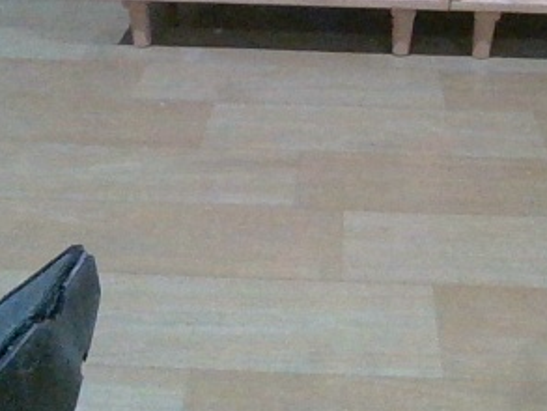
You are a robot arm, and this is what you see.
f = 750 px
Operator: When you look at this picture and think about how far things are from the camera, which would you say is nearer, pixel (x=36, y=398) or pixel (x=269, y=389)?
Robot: pixel (x=36, y=398)
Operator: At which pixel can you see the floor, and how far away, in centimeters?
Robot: (x=325, y=206), 95.1 cm
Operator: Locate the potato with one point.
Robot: no potato visible
